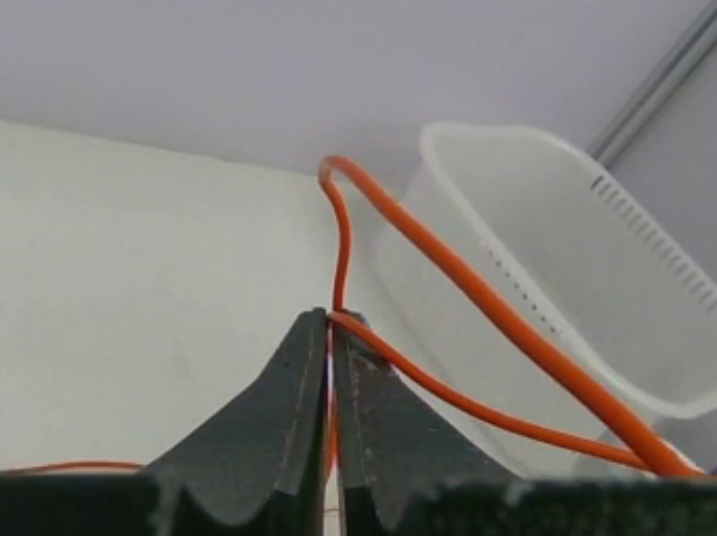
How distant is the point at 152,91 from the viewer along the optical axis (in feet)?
2.422

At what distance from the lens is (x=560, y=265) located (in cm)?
93.4

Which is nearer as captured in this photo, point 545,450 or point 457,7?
point 545,450

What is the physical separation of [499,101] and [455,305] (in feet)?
0.945

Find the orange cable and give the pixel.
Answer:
[503,320]

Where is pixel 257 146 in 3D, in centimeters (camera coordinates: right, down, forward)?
(-10.3, -12.4, 83.3)

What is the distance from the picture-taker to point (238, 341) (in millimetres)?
668

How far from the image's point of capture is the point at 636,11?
34.30 inches

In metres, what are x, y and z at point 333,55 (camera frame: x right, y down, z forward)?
(-0.024, -0.203, 0.780)

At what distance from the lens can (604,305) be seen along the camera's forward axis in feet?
2.957

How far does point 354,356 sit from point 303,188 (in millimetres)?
753

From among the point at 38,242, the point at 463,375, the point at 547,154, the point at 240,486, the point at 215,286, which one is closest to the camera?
the point at 240,486

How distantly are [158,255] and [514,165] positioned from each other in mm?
410

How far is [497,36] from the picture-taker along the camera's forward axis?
83.2 cm

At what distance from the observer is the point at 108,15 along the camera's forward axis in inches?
26.29

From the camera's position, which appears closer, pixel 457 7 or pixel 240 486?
pixel 240 486

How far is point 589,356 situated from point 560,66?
0.396m

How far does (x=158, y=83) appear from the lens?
2.412ft
